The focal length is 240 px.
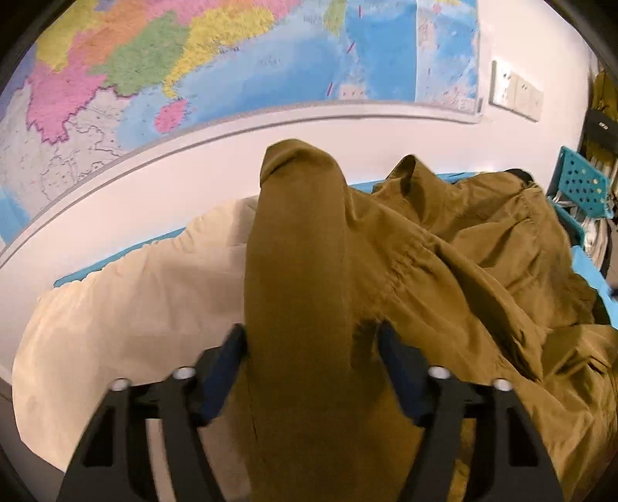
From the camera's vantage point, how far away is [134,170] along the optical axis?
8.10 inches

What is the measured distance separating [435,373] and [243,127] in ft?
0.867

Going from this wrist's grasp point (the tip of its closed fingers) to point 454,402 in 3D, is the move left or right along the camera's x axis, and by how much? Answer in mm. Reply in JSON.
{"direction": "right", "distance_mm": 45}

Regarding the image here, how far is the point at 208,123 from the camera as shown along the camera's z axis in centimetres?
20.3

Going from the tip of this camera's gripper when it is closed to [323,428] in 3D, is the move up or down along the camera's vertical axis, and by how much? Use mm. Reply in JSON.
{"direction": "down", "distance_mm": 38}

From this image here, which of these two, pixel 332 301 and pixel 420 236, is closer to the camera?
pixel 332 301

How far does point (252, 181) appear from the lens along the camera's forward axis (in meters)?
0.267

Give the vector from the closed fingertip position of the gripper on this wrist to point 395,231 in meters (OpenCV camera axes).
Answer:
(0.055, -0.056, 0.011)

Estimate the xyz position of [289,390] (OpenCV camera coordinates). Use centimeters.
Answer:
(-0.8, 5.5, 9.4)

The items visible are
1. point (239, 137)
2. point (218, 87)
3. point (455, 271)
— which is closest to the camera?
point (455, 271)

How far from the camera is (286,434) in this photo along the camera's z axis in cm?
8.8

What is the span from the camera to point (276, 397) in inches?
3.74

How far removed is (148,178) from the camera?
0.220m

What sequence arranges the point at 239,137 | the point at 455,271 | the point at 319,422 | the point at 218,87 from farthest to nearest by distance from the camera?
1. the point at 239,137
2. the point at 218,87
3. the point at 455,271
4. the point at 319,422

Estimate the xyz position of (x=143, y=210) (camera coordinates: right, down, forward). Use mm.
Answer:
(-207, -70, 243)

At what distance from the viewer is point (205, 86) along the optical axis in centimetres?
17.2

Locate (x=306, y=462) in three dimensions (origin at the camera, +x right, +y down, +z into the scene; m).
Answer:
(0.000, 0.090, 0.082)

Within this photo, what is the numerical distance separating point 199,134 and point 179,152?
0.100 feet

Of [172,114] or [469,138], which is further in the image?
[469,138]

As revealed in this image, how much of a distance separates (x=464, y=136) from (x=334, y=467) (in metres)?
0.442

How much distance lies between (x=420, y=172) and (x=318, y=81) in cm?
17.7

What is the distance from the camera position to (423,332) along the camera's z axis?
11.4cm

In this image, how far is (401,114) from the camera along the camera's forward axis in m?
0.245

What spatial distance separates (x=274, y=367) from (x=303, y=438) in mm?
37

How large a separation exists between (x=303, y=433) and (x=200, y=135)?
0.271 m

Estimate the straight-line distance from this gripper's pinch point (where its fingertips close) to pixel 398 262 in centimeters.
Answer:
6.5

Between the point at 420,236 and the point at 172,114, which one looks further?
the point at 172,114
